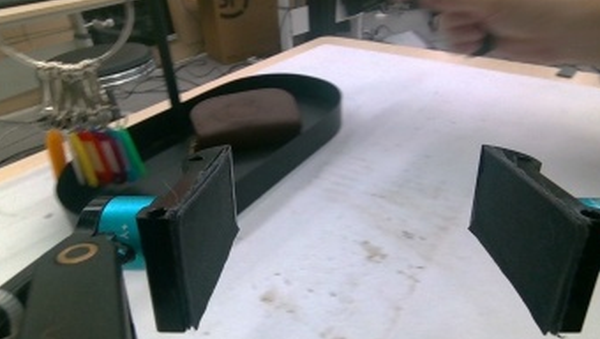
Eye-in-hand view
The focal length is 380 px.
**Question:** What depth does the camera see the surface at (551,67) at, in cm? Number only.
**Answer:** 54.1

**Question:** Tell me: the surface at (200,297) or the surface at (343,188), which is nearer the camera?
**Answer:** surface at (200,297)

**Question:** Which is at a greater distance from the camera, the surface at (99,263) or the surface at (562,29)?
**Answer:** surface at (562,29)

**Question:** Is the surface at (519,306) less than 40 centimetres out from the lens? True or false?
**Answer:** true

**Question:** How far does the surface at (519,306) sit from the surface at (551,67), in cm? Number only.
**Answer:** 47.0

